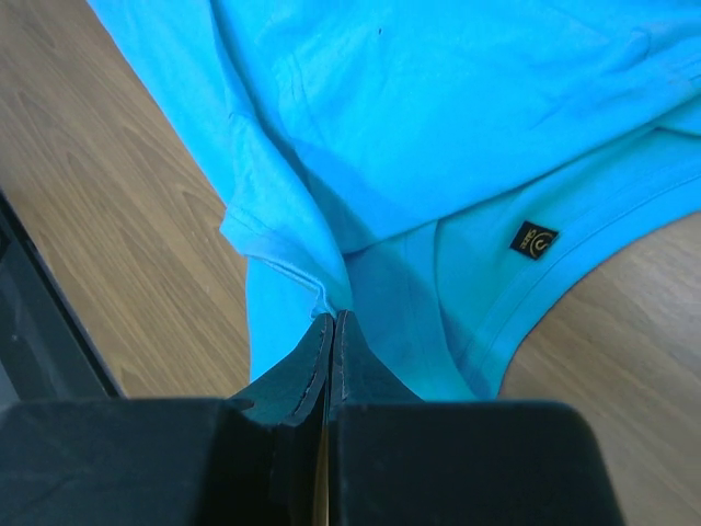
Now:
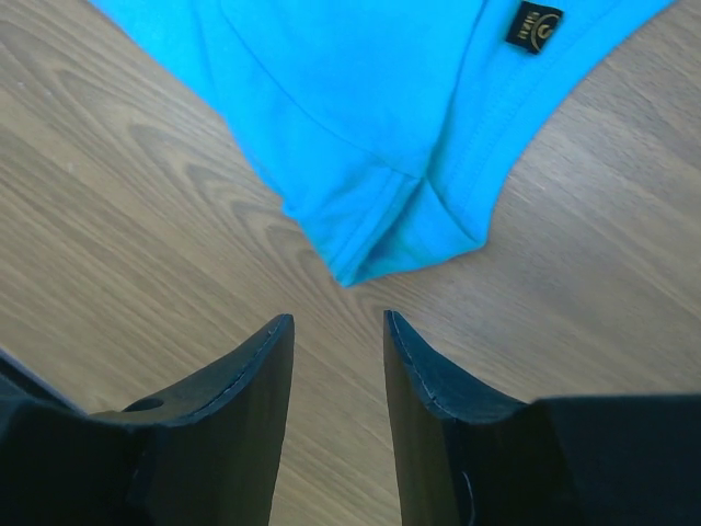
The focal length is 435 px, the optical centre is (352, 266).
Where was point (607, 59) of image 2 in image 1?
[600, 268]
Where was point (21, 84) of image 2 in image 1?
[195, 237]
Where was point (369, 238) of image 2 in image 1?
hidden
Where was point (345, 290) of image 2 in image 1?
hidden
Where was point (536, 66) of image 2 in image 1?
[537, 268]
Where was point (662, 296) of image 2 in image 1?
[671, 489]
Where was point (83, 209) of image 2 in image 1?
[211, 323]
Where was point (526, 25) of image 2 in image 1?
[526, 239]
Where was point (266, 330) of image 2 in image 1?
on the gripper
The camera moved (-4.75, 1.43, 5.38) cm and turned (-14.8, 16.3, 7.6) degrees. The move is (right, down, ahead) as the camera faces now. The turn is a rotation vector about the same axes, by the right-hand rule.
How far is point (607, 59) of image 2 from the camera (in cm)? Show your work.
Same point in image 1: (600, 268)
Lens distortion: small
With the camera's turn undone = (600, 268) rotated by (14.8, -16.3, -7.6) degrees = (453, 136)
Disparity in x = 453 - 607 = -154 px
Pixels from centre = 453 - 352 = 101 px
Depth = (focal length * move right - pixels from centre * move ahead) / disparity = (435 * (-4.75) - 101 * 5.38) / (-154) = (-2066.25 - 543.38) / (-154) = -2609.63 / (-154) = 16.9 cm
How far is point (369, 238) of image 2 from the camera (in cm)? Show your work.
Same point in image 1: hidden, so can't triangulate
Depth by eye: about 18.7 cm
